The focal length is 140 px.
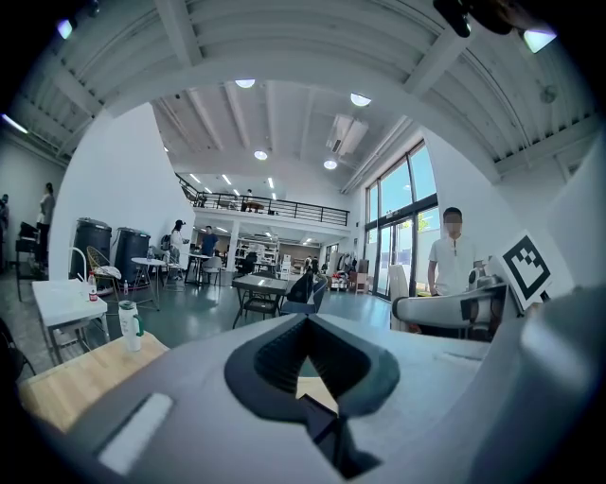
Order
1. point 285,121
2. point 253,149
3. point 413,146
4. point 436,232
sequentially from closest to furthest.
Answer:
point 436,232, point 413,146, point 285,121, point 253,149

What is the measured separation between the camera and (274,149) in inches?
223.36

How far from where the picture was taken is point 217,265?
2897mm

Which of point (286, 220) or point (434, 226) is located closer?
point (434, 226)

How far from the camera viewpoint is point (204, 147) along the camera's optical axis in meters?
5.448

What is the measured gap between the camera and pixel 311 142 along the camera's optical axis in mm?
5029

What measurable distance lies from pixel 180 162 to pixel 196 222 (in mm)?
3598

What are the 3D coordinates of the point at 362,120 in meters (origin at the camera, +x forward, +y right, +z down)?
(3.493, 1.825, -3.901)

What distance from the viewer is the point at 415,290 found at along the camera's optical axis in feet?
9.344

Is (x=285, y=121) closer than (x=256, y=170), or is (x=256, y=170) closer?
(x=285, y=121)

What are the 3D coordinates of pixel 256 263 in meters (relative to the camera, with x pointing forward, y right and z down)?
(3.776, -1.308, 0.528)

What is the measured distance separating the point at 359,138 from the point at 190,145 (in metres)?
7.247

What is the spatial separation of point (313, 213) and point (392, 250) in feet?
11.847

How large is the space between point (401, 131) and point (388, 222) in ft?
8.819

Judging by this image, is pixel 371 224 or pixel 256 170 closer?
pixel 371 224

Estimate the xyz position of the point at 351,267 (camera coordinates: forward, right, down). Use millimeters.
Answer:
(5067, 1746, 883)

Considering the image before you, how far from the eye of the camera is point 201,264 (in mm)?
2791

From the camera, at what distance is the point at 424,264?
2736 mm

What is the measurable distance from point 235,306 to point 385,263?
166.18 inches

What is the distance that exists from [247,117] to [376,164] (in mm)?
5127

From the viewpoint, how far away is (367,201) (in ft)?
18.254

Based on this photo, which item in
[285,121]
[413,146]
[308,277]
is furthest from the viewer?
[285,121]

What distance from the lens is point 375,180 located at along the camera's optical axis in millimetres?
4967
